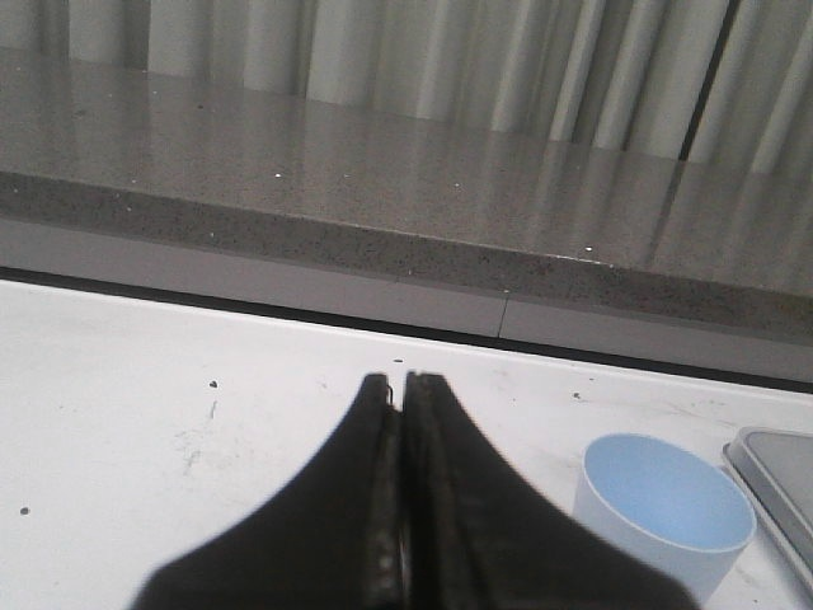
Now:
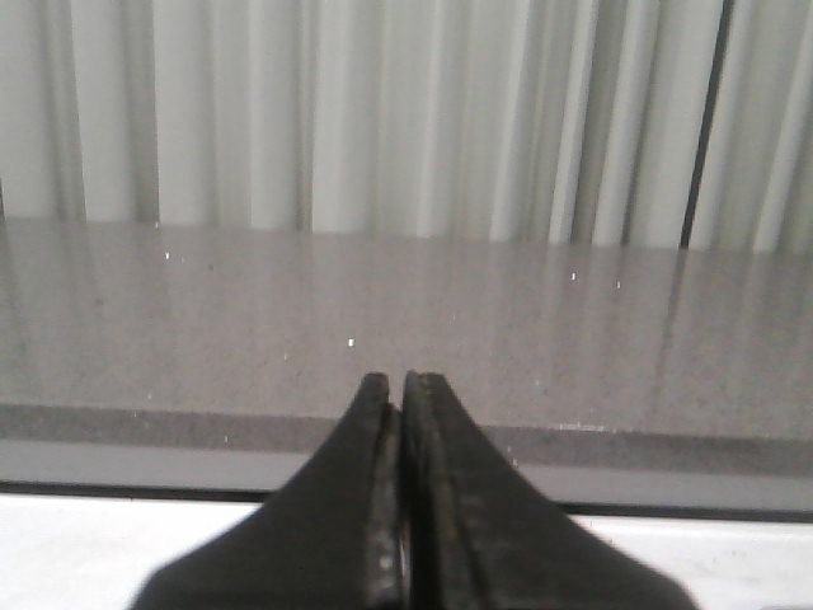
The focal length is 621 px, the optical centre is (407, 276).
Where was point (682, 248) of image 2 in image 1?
[681, 160]
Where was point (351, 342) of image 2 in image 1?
[346, 175]
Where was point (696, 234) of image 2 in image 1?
[697, 147]
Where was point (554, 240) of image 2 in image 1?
[555, 137]
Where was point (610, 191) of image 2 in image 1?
[618, 91]
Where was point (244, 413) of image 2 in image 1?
[234, 207]
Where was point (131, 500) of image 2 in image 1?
[106, 289]
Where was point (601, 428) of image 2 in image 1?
[598, 262]
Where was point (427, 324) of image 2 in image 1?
[425, 174]
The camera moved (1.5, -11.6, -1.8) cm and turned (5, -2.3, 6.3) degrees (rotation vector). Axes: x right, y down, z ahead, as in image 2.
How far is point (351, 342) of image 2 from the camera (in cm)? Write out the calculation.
Match in image 1: (346, 175)
Lens distortion: small
Without the rotation = (346, 175) rotated by (-5, 2.3, -6.3) degrees = (364, 236)
Shift in y = 236 - 342 = -106 px
Pixels from centre = 236 - 276 = -40 px
Depth = (focal length * move down - pixels from centre * move ahead) / shift = (621 * (-11.6) - (-40) * (-1.8)) / (-106) = (-7203.6 - 72) / (-106) = -7275.6 / (-106) = 68.6 cm
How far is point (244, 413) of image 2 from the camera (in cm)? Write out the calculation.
Match in image 1: (234, 207)
Lens distortion: small
Without the rotation = (234, 207) rotated by (-5, 2.3, -6.3) degrees = (258, 280)
Shift in y = 280 - 413 = -133 px
Pixels from centre = 280 - 276 = 4 px
Depth = (focal length * move down - pixels from centre * move ahead) / shift = (621 * (-11.6) - 4 * (-1.8)) / (-133) = (-7203.6 - (-7.2)) / (-133) = -7196.4 / (-133) = 54.1 cm
